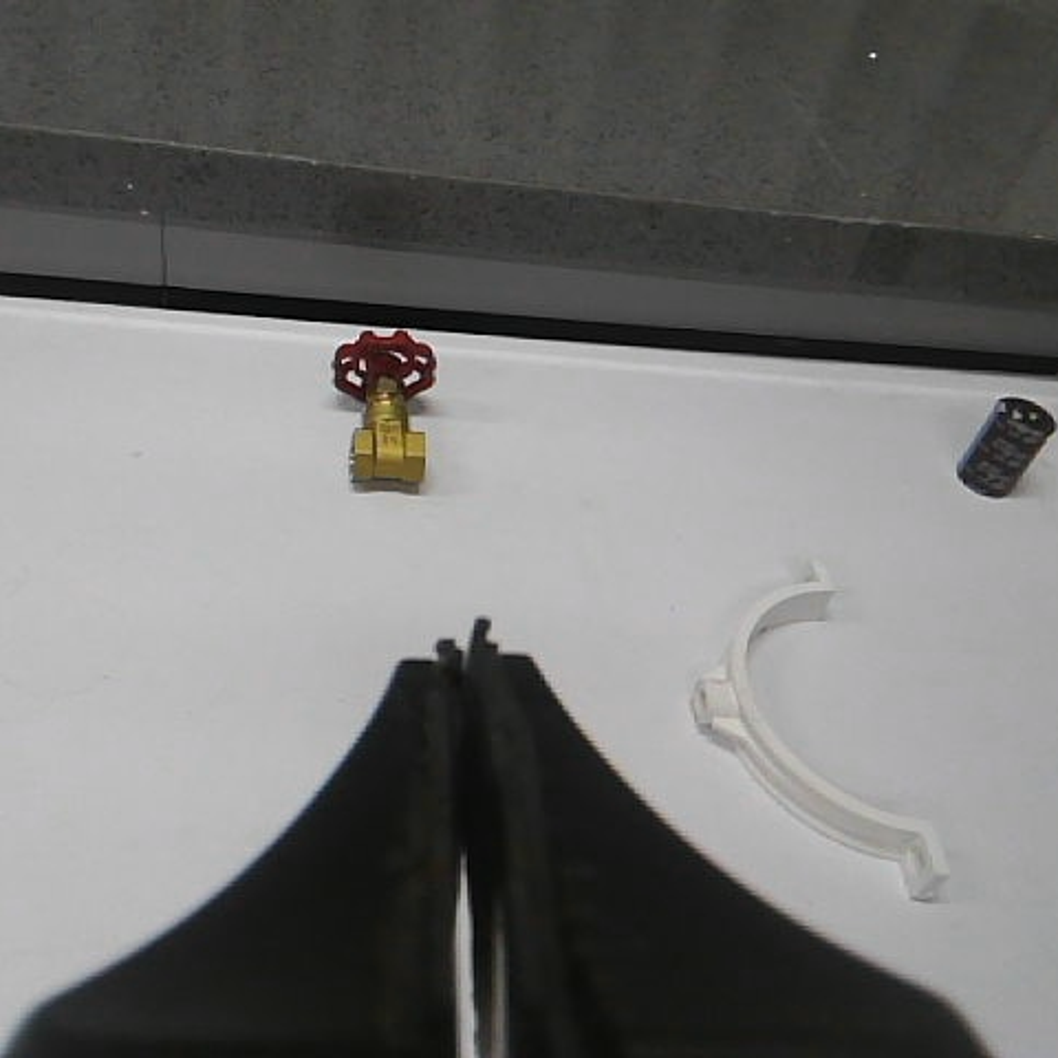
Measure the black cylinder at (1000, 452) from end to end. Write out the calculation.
Physical size ≈ 5.3 cm
Opposite edges: (976, 489), (1033, 403)
Size in the image = √((1033 − 976)² + (489 − 403)²) = 103 px
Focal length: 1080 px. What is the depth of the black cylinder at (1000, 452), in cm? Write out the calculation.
Distance = focal length × physical size ÷ size in the image = 1080 × 5.3 ÷ 103 = 55.6 cm
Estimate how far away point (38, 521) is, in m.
0.463
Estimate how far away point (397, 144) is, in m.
0.560
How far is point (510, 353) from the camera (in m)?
0.610
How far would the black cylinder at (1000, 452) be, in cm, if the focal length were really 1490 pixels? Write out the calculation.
Distance = focal length × physical size ÷ size in the image = 1490 × 5.3 ÷ 103 = 76.7 cm
